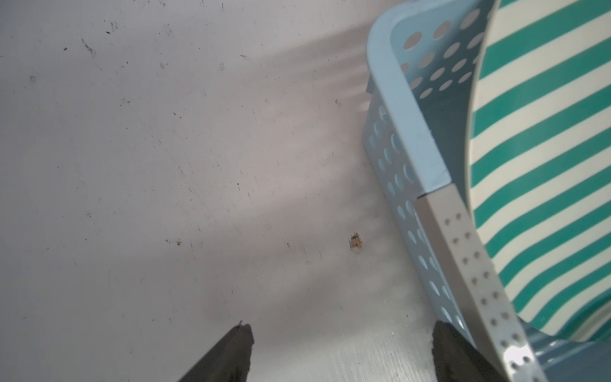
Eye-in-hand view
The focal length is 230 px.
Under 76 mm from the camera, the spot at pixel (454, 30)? no
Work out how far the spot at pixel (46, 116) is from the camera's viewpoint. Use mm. 177 mm
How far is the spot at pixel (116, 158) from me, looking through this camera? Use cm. 17.0 cm
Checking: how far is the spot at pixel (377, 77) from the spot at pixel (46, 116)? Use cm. 22.6 cm
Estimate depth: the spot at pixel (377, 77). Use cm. 9.1 cm
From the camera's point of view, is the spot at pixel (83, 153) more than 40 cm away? no
